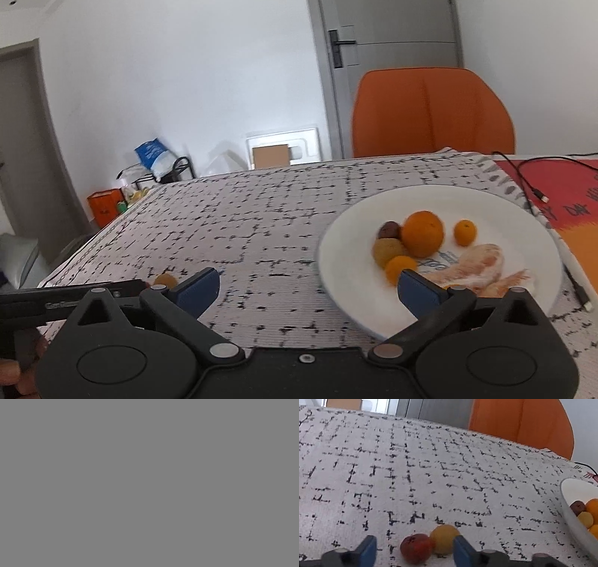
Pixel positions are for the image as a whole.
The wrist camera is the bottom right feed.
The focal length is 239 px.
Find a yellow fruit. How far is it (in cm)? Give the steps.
Pixel: (444, 538)
Edges: (435, 553), (450, 524)
Apparent size = sqrt((450 - 435)**2 + (553 - 524)**2) = 33 px
True size ~ 2.7 cm
Distance from the camera = focal length * true size / apparent size = 239 * 2.7 / 33 = 19.6 cm
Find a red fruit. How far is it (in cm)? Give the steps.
Pixel: (416, 548)
Edges: (404, 560), (429, 536)
Apparent size = sqrt((429 - 404)**2 + (560 - 536)**2) = 35 px
True size ~ 2.7 cm
Distance from the camera = focal length * true size / apparent size = 239 * 2.7 / 35 = 18.4 cm
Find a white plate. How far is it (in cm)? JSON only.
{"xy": [579, 526], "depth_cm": 22.2}
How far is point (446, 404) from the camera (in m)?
1.632
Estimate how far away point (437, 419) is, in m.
1.687
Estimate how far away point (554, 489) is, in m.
0.352
